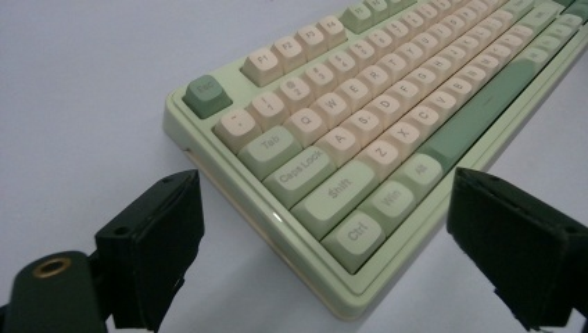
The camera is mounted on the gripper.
Operator: If a spotlight crossed the photo starting at the right edge, would it light the spacebar before or after lighting the centre?
Robot: Before.
Operator: Starting at the green Esc key at x=207, y=100 in the picture, which horizontal direction leads away from the spacebar, right or left?
Robot: Left.
